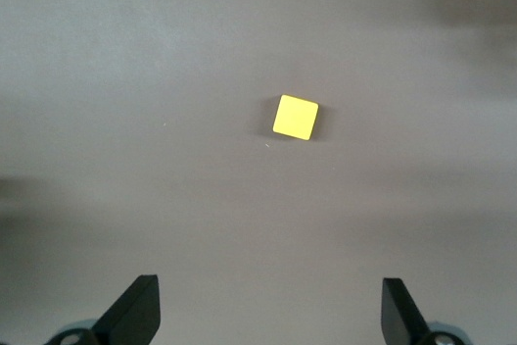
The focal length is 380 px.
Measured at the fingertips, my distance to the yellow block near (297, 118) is 34.8 centimetres.
